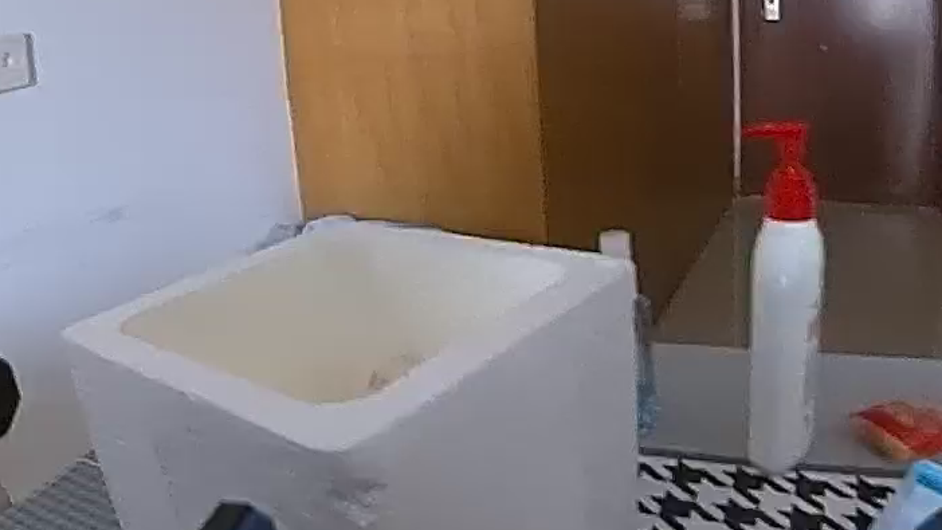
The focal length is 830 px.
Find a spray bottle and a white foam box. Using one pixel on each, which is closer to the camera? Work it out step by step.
Spray bottle: at (789, 244), depth ≈ 43.3 cm
White foam box: at (424, 401), depth ≈ 23.1 cm
Depths: 23.1 < 43.3
Closer: white foam box
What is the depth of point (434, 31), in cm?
153.3
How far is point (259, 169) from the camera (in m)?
1.612
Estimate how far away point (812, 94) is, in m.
3.747
